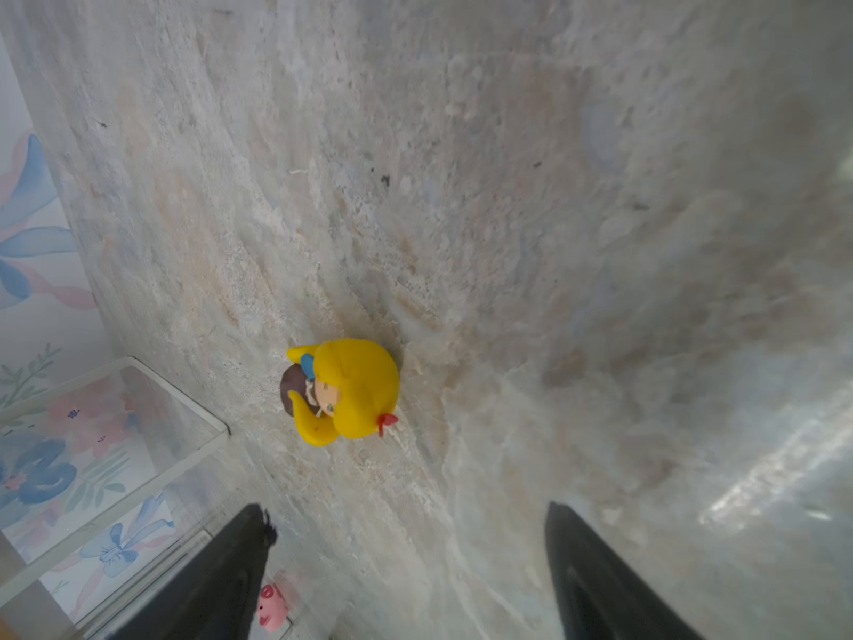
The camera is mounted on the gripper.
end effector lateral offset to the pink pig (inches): left 1.1
